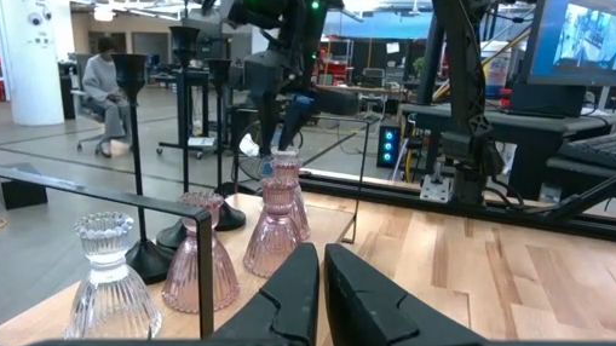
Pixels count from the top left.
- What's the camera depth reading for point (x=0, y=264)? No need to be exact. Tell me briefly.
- Looks like 6 feet.
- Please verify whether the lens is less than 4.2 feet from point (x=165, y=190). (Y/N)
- N
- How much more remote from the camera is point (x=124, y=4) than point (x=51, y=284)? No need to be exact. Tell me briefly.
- by 8 feet
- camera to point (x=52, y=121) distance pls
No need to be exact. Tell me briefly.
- 12 feet from the camera.
